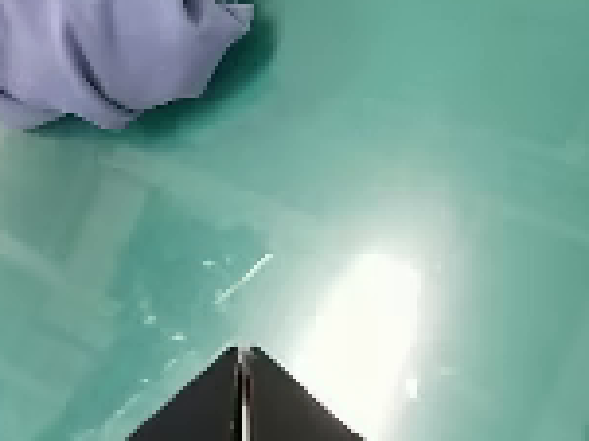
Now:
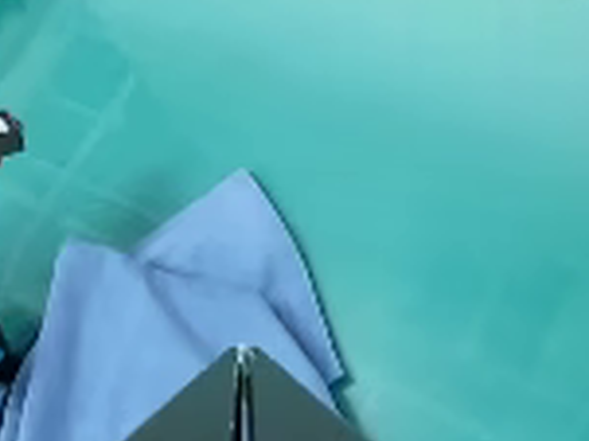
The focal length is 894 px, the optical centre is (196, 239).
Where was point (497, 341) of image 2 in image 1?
[553, 186]
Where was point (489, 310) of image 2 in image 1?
[541, 146]
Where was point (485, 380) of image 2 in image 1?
[540, 239]
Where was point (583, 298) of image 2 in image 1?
out of view
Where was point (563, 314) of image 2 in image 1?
out of view
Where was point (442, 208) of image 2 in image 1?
[472, 17]
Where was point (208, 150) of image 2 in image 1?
out of view
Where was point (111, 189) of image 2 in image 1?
hidden
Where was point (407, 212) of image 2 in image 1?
[426, 28]
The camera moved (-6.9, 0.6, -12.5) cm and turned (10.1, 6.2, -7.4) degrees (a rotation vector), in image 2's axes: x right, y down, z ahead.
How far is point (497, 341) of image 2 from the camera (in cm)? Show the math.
Match in image 1: (553, 186)
Lens distortion: small
Corrected for the turn = (553, 186) rotated by (-10.1, -6.2, 7.4) degrees = (442, 382)
Parallax in x = 442 − 497 = -55 px
Pixels from centre = 442 − 196 = 246 px
Depth = (focal length × move right − pixels from centre × move ahead) ÷ parallax = (894 × (-6.9) − 246 × (-12.5)) ÷ (-55) = (-6168.6 − (-3075)) ÷ (-55) = -3093.6 ÷ (-55) = 56.2 cm
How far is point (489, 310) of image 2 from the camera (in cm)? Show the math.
Match in image 1: (541, 146)
Lens distortion: small
Corrected for the turn = (541, 146) rotated by (-10.1, -6.2, 7.4) degrees = (433, 342)
Parallax in x = 433 − 489 = -56 px
Pixels from centre = 433 − 196 = 237 px
Depth = (focal length × move right − pixels from centre × move ahead) ÷ parallax = (894 × (-6.9) − 237 × (-12.5)) ÷ (-56) = (-6168.6 − (-2962.5)) ÷ (-56) = -3206.1 ÷ (-56) = 57.3 cm
